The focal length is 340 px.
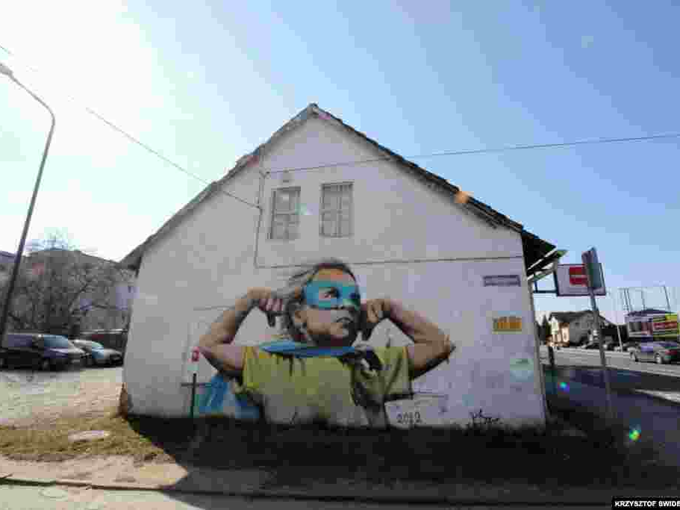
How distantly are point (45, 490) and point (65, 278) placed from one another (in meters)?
35.0

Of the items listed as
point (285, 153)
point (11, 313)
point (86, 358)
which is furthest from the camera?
point (11, 313)

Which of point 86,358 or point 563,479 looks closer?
point 563,479

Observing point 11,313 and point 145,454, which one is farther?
point 11,313

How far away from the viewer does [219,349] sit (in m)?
9.06

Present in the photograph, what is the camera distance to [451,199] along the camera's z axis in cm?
875

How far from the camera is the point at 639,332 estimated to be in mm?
42046

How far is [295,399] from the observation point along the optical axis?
8.33 m

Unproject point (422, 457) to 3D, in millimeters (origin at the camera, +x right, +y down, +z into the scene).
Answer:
(1543, 3734, 6233)

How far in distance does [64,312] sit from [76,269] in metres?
4.22

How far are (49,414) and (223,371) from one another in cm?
518

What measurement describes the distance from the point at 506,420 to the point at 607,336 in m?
54.1

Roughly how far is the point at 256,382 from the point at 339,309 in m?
2.76

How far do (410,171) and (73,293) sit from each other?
122 ft

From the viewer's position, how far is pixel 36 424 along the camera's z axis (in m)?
8.70

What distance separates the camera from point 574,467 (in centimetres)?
551

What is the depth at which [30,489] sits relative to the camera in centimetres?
548

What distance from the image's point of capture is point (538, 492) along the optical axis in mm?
4770

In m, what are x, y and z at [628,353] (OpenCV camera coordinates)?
(32.02, 10.90, 36.39)

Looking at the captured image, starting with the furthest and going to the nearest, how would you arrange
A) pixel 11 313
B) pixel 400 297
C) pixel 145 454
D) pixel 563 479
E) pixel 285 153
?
pixel 11 313 → pixel 285 153 → pixel 400 297 → pixel 145 454 → pixel 563 479

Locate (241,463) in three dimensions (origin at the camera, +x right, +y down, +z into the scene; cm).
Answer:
(-177, 377, 627)

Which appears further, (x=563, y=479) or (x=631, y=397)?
(x=631, y=397)

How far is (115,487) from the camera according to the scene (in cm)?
542
